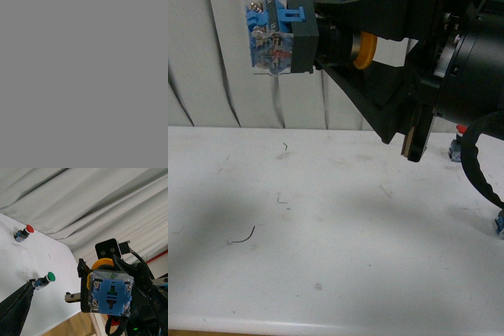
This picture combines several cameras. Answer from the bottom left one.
estimated depth of the green-capped switch at [43, 280] (m) = 0.485
estimated depth of the spot at pixel [160, 204] (m) = 0.956
estimated depth of the spot at pixel [35, 218] (m) = 0.662
estimated depth of the red-capped switch at [23, 233] (m) = 0.538
estimated depth of the spot at pixel [87, 215] (m) = 0.828
estimated depth of the spot at pixel [113, 241] (m) = 0.265
camera depth of the spot at pixel [40, 293] (m) = 0.502
